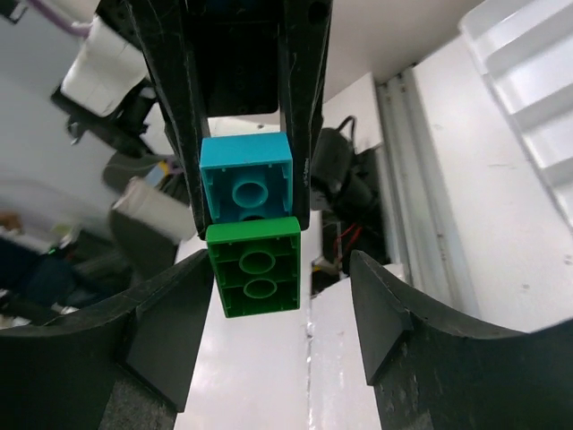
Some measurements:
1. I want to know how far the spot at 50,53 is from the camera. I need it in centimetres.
212.9
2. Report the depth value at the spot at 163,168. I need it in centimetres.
261.3
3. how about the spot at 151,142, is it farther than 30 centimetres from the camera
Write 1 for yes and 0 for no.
1
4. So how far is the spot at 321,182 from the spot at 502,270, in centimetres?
20.3
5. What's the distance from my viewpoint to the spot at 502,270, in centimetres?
33.5
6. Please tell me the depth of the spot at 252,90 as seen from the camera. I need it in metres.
0.180
